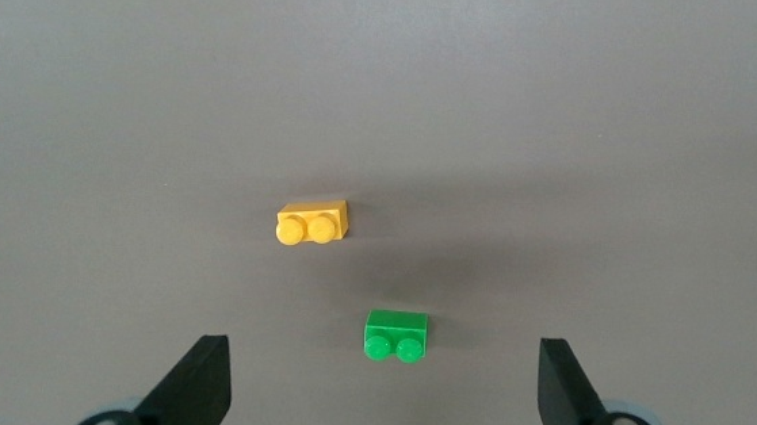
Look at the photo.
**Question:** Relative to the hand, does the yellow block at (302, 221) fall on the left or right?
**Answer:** left

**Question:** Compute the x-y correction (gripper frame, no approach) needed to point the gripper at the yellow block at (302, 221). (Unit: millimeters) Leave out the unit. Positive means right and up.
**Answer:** -106, -37

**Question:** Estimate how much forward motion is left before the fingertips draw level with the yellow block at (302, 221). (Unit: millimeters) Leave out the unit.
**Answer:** 350

